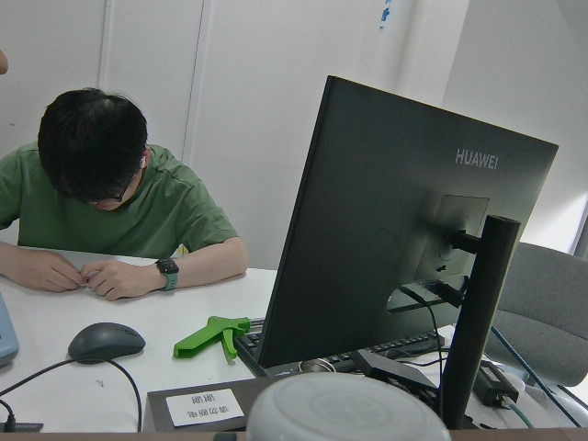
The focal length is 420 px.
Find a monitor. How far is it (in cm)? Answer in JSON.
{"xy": [402, 174], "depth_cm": 47.7}
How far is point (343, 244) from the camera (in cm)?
46.5
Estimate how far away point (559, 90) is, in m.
1.80
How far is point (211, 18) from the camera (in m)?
2.02
